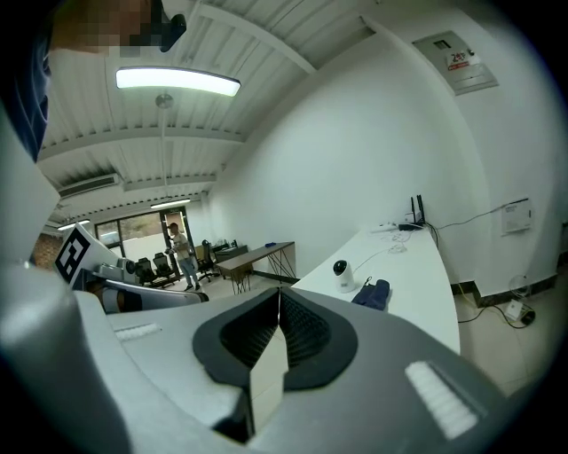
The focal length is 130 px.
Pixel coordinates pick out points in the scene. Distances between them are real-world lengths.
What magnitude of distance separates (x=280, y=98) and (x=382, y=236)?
204.9 cm

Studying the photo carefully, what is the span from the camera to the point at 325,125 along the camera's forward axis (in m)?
1.189

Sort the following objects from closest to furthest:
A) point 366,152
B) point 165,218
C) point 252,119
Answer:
point 366,152, point 252,119, point 165,218

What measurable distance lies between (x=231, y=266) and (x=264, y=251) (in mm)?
518

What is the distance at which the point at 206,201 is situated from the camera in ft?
14.038

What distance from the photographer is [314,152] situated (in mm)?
1358

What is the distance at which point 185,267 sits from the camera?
2568 millimetres

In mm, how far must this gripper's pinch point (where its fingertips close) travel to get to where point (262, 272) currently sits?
2717

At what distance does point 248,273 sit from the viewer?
2.878 meters

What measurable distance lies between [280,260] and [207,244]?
2365 millimetres

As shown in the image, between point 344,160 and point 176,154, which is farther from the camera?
point 176,154

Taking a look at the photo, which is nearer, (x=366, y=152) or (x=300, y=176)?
(x=366, y=152)

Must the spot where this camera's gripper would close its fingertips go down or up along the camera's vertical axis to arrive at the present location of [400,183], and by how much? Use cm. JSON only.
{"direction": "up", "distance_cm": 38.4}

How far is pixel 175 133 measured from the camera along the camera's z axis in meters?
1.392

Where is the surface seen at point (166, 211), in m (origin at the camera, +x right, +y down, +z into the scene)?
(-4.014, -0.394, 3.724)

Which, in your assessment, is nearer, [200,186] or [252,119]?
[252,119]

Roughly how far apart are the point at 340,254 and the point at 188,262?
3168 mm

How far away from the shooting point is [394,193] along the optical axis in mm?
933

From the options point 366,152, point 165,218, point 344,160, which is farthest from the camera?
point 165,218

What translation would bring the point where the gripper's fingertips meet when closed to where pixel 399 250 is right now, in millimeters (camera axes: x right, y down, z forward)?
(591, 86, 434)

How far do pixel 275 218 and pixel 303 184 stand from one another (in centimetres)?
69.8

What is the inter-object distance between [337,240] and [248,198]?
1.752 m

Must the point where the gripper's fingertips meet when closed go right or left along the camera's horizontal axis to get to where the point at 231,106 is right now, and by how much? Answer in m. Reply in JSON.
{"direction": "left", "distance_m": 0.737}

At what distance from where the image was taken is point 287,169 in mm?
1675

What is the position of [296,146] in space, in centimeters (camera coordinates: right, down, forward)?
(16.3, -92.7, 149.3)

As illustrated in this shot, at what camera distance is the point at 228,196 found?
3.010 m

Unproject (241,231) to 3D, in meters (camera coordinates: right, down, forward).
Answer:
(-0.919, 0.198, 2.876)
